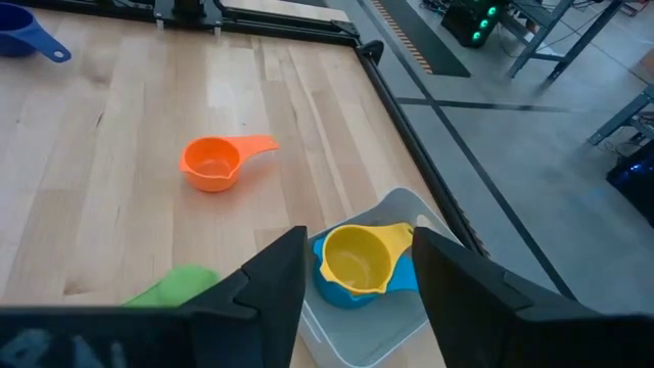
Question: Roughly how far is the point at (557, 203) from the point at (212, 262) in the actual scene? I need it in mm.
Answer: Between the point at (557, 203) and the point at (212, 262), the distance is 2327 millimeters.

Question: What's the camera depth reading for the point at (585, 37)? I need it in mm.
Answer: The point at (585, 37) lies at roughly 3137 millimeters from the camera.

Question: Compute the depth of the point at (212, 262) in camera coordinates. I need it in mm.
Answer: The depth of the point at (212, 262) is 372 millimeters.

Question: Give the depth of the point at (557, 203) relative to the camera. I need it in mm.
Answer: The z-distance from the camera to the point at (557, 203) is 2062 millimeters.

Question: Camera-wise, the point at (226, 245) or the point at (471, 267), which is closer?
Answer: Comparing the point at (226, 245) with the point at (471, 267), the nearer to the camera is the point at (471, 267).

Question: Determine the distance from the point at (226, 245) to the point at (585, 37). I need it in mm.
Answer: In the real scene, the point at (226, 245) and the point at (585, 37) are separated by 4083 millimeters, point to point.

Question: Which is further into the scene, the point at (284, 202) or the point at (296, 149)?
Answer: Comparing how far the point at (284, 202) and the point at (296, 149) are from the camera, the farther is the point at (296, 149).

